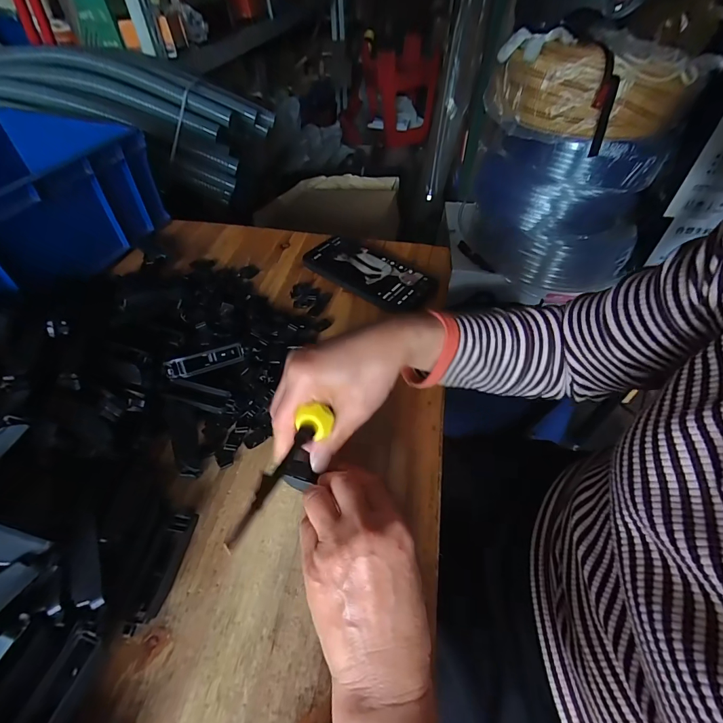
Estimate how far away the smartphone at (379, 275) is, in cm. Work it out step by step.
Opposite edges: (318, 245), (427, 304)
Actual size across the view: about 15.7 cm
Size in pixels = sqrt((427 - 318)^2 + (304 - 245)^2) = 124 px
Focal length: about 380 px
Depth = focal length * actual size / size in pixels = 380 * 15.7 / 124 = 48.1 cm
